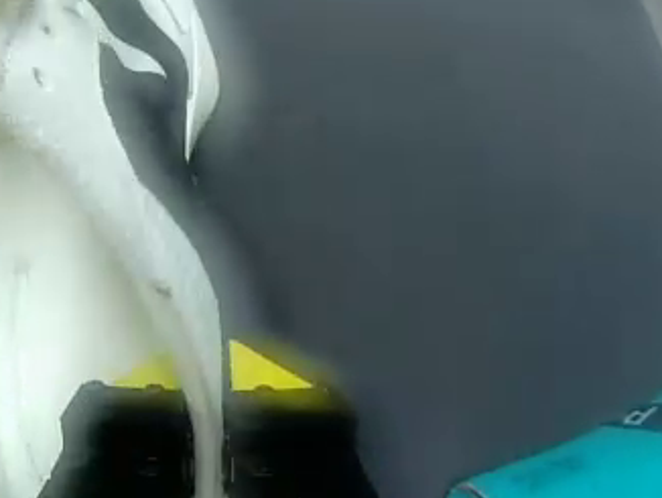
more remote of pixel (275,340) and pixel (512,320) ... pixel (512,320)
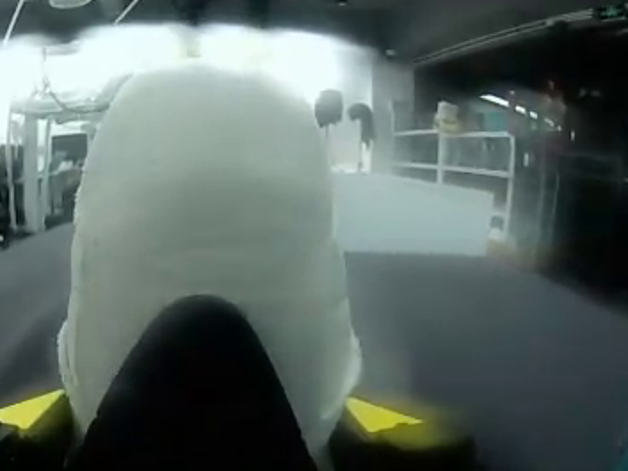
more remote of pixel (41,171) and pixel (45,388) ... pixel (41,171)
